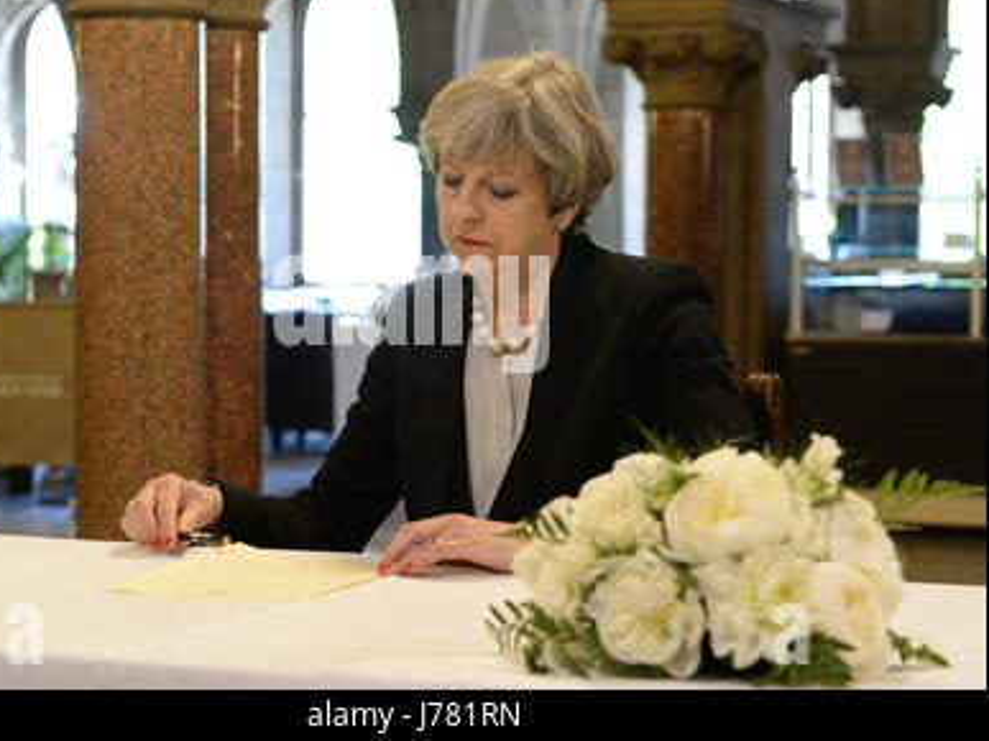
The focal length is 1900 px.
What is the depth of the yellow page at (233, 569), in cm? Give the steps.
Endpoints: (149, 567), (376, 579)
Real size ≈ 29.4 cm
Size in the image = √((376 - 149)² + (579 - 567)²) = 227 px
Distance from the camera = focal length × real size / size in the image = 1900 × 29.4 / 227 = 246.1 cm
